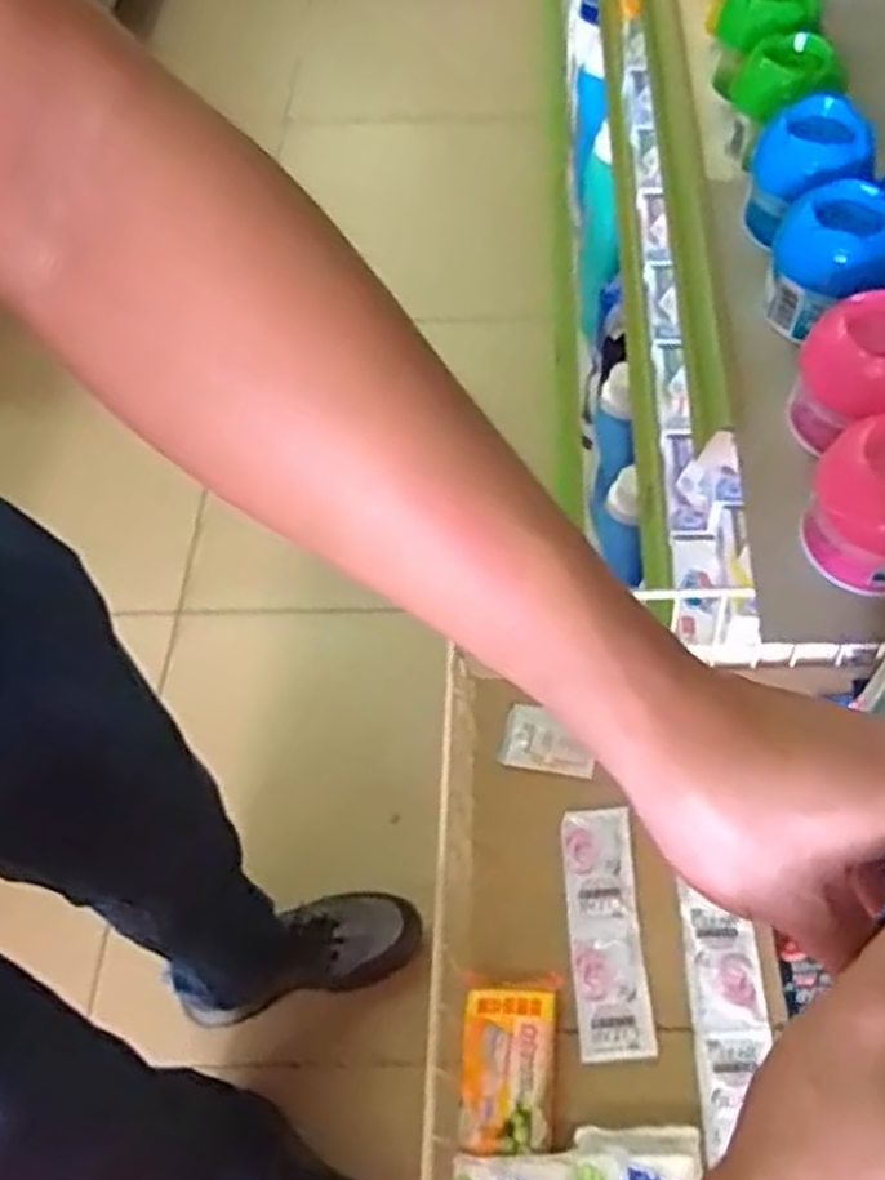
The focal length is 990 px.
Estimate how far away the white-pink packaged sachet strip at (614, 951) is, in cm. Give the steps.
Edge pixels: (592, 809), (620, 1062)
Actual size ~ 16.7 cm
Size in pixels = sqrt((620 - 592)**2 + (1062 - 809)**2) = 255 px
Distance from the camera = focal length * actual size / size in pixels = 990 * 16.7 / 255 = 64.8 cm
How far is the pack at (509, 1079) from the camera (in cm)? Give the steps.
Edge pixels: (511, 984), (504, 1155)
Actual size ~ 10.4 cm
Size in pixels = sqrt((511 - 504)**2 + (1155 - 984)**2) = 171 px
Distance from the camera = focal length * actual size / size in pixels = 990 * 10.4 / 171 = 60.2 cm
